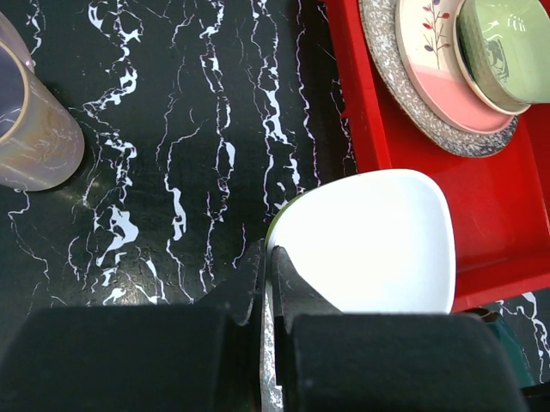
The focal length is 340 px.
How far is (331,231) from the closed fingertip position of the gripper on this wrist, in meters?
0.034

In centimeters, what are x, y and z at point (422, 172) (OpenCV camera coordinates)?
(17.5, -4.4, 40.0)

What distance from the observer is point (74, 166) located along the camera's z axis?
304mm

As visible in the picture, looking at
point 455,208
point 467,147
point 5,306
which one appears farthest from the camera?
point 455,208

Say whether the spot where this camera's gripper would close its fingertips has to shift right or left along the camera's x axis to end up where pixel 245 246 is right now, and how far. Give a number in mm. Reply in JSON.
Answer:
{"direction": "left", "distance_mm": 30}

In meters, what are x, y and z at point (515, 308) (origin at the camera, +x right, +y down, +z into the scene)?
(0.297, 0.124, 0.412)

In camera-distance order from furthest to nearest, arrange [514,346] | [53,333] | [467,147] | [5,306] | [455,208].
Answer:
[455,208] > [467,147] > [514,346] > [5,306] > [53,333]

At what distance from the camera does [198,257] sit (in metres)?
0.334

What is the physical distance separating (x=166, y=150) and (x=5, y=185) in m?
0.147

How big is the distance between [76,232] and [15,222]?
52 mm

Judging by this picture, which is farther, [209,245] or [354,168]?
[354,168]

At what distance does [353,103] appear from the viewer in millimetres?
348

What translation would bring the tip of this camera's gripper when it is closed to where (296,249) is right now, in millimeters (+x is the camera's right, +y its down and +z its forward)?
(11, -1, 7)

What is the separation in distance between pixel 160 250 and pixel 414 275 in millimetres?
238

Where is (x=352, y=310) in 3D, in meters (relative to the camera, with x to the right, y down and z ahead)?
(0.040, 0.053, 0.175)

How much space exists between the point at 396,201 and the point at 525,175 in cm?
38.0

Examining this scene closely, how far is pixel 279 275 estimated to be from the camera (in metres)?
0.102

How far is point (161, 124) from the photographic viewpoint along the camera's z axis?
1.120 ft

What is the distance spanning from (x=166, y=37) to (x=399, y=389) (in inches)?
15.80

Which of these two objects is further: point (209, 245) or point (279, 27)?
point (279, 27)

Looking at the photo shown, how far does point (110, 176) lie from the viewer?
1.063ft

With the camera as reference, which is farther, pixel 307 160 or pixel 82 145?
pixel 307 160

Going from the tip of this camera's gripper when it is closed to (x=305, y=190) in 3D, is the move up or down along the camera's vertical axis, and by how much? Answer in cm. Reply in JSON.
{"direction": "up", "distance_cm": 4.0}

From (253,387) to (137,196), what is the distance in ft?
0.964

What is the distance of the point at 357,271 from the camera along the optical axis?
0.177m

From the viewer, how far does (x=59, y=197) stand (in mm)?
312

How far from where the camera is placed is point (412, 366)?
0.031 m
